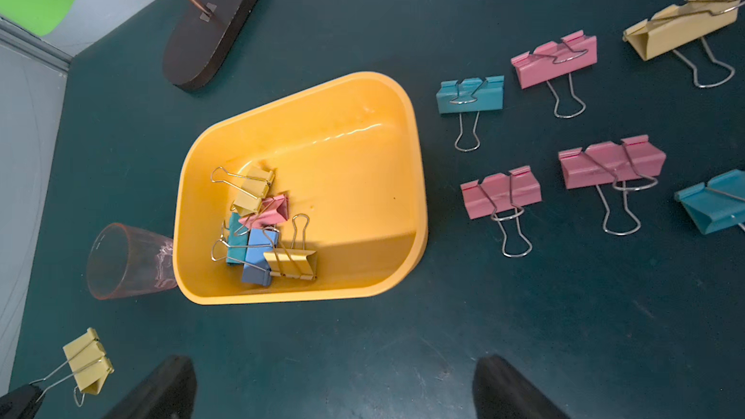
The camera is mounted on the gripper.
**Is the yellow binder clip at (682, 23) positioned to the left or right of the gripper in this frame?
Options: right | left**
right

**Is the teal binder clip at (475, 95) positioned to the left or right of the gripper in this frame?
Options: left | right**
right

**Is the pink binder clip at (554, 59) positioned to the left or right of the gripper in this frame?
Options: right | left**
right

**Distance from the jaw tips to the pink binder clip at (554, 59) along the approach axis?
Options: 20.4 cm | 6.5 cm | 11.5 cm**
20.4 cm

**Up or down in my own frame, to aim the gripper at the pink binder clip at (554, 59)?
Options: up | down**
up

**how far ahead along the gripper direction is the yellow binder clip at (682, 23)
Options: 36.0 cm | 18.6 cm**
18.6 cm

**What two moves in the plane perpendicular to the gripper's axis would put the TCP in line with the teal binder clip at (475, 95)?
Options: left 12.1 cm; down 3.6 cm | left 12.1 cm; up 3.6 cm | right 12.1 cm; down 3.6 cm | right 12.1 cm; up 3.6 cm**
right 12.1 cm; up 3.6 cm

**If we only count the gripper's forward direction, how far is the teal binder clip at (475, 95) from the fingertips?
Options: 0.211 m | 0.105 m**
0.211 m

